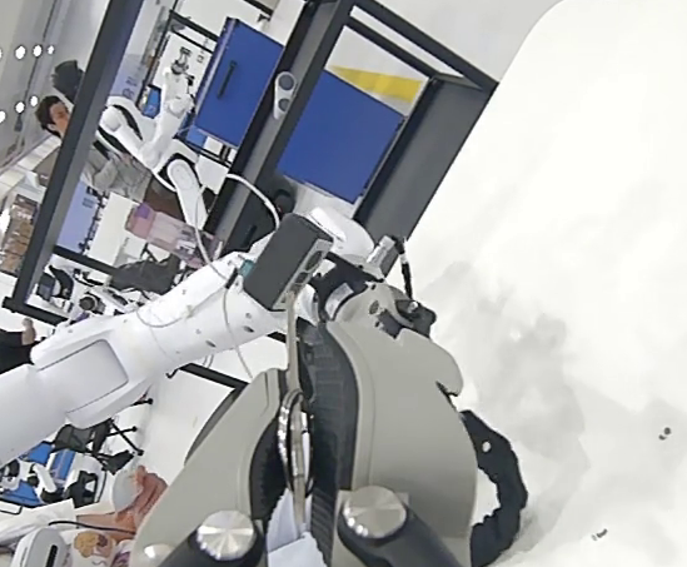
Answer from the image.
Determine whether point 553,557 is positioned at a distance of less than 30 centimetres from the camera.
no
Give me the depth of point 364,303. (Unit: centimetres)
roughly 48.6 centimetres
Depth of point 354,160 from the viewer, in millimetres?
roughly 2302 millimetres
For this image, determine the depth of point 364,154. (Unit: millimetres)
roughly 2301 millimetres
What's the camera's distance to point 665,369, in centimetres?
roughly 41.5 centimetres
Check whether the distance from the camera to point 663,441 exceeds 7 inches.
yes
